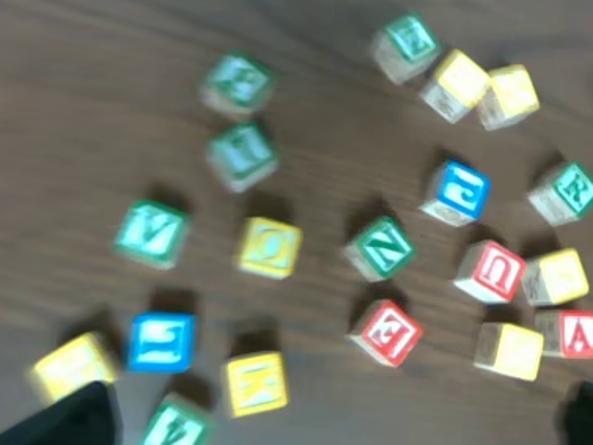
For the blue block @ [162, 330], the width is 0.03 metres.
